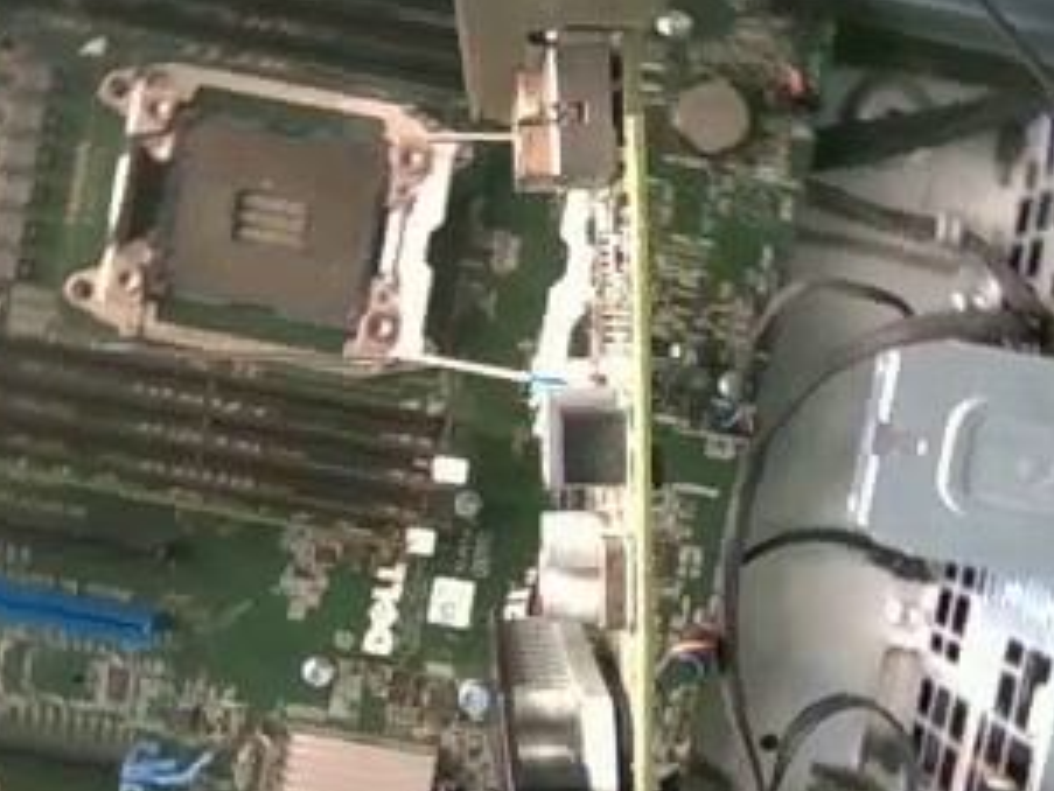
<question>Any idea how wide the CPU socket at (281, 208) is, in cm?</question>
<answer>It's about 8.7 cm across.</answer>
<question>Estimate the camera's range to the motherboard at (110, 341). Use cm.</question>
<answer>I'd estimate 37.8 cm.</answer>
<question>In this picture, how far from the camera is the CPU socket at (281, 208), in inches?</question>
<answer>Roughly 14.9 in from the viewpoint.</answer>
